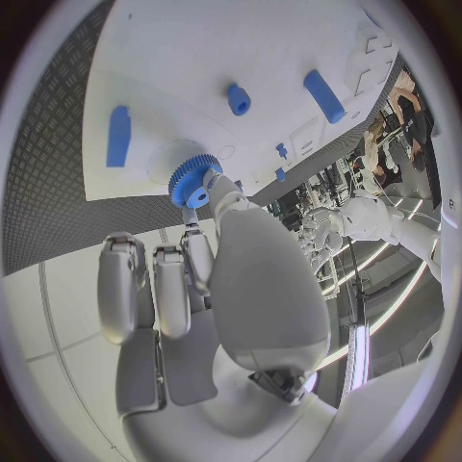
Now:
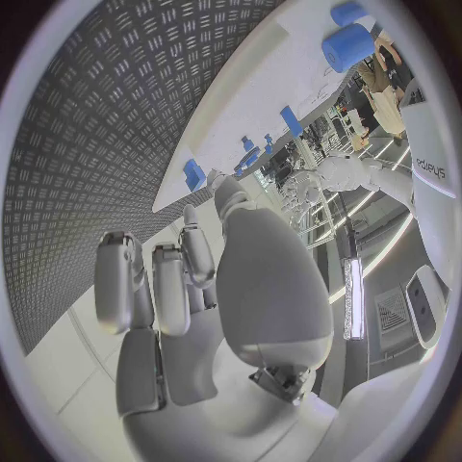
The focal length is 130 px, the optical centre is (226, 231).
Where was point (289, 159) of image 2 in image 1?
[298, 205]
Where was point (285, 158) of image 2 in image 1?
[294, 204]
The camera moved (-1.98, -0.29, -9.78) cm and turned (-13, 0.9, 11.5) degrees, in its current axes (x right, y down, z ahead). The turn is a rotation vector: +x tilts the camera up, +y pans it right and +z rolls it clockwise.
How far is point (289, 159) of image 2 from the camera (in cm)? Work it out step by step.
Same point in image 1: (298, 205)
Lens distortion: too large to triangulate
Depth by eye: about 152.0 cm
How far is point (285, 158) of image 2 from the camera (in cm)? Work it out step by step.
Same point in image 1: (294, 204)
Lens distortion: too large to triangulate
Depth by eye: about 155.5 cm
